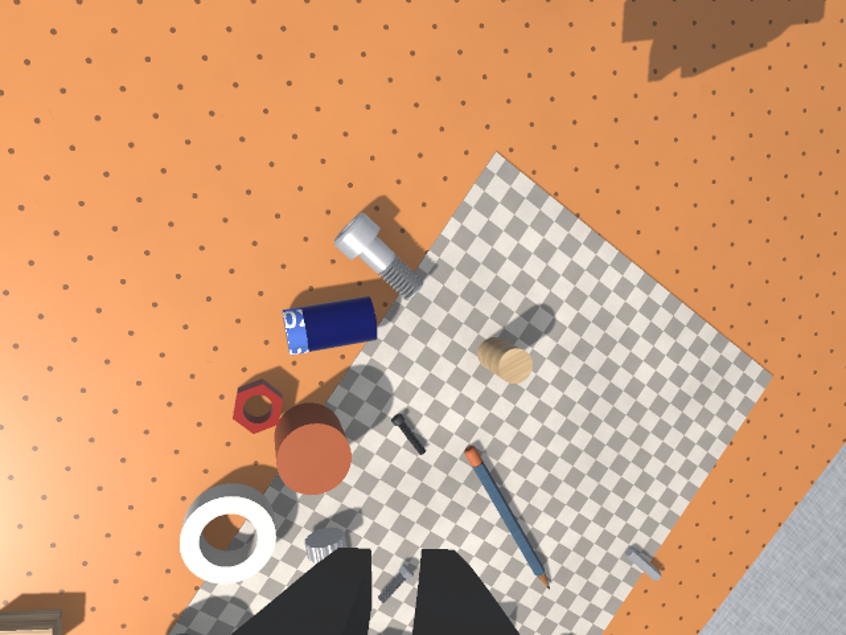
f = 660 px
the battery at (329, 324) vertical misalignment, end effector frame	up 0.2 centimetres
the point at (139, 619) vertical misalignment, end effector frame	down 17.4 centimetres
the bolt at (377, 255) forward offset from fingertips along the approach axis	24.6 centimetres
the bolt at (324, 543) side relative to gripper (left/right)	left
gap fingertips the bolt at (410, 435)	27.1 centimetres
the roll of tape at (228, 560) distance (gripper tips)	28.5 centimetres
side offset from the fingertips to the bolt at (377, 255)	left 2.9 centimetres
